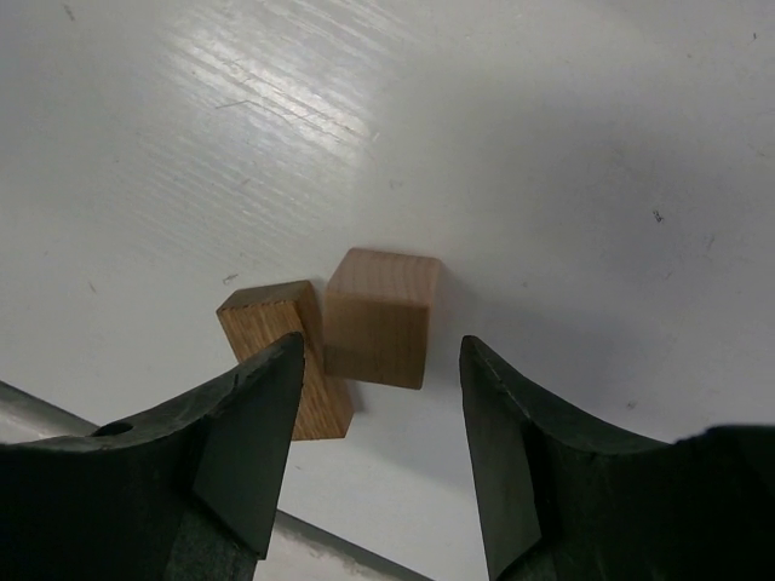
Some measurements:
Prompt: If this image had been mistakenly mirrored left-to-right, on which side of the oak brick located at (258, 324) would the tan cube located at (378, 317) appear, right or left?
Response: left

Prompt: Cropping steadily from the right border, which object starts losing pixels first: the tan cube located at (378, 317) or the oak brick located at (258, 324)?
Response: the tan cube

